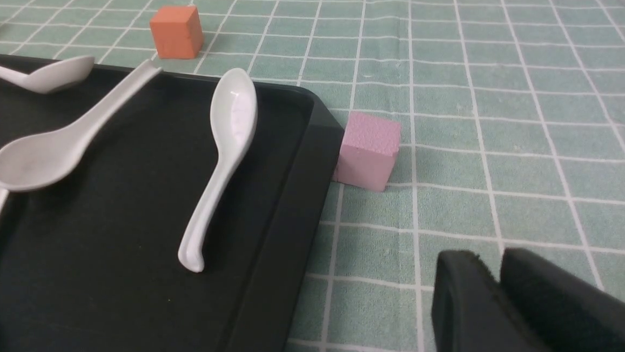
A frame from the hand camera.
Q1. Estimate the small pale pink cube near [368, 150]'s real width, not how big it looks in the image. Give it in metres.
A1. 0.033 metres wide.

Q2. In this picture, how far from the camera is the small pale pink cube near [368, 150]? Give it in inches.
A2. Depth: 11.4 inches.

